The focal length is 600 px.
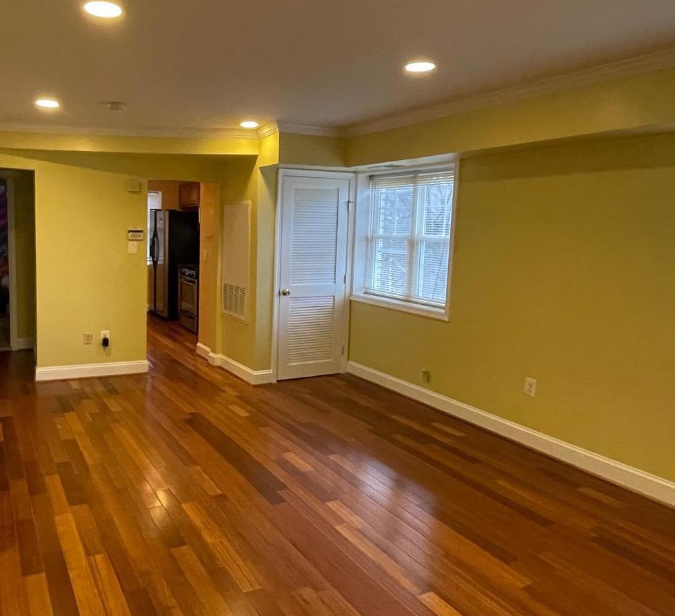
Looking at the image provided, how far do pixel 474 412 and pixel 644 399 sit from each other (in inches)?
55.7

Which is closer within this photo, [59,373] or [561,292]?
[561,292]

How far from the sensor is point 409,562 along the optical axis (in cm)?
270

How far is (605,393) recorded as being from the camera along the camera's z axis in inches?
142

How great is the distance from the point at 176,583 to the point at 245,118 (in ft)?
11.5

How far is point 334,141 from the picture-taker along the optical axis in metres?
5.37

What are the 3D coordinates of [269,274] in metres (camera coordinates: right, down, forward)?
(-0.61, -0.31, 5.54)

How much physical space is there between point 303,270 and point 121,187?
186cm

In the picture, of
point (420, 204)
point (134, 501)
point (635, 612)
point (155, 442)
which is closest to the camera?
point (635, 612)

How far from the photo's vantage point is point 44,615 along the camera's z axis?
2328 millimetres

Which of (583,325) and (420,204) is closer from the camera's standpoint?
(583,325)

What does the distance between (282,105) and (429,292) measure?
6.54ft

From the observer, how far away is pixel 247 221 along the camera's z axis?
5646mm

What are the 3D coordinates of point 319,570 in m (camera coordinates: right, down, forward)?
(-0.07, 1.13, 2.63)

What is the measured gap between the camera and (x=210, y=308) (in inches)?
258

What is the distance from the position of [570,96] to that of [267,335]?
335cm

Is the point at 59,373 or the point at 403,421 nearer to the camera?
the point at 403,421

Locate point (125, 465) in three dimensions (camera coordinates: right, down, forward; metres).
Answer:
(-1.28, 0.95, 3.74)

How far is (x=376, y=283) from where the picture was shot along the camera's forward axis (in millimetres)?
5901

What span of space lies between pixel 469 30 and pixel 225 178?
4.00 m

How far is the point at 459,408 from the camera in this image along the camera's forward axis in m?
4.71

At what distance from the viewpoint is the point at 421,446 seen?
13.5 feet

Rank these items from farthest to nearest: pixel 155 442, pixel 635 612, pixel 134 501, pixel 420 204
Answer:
pixel 420 204, pixel 155 442, pixel 134 501, pixel 635 612
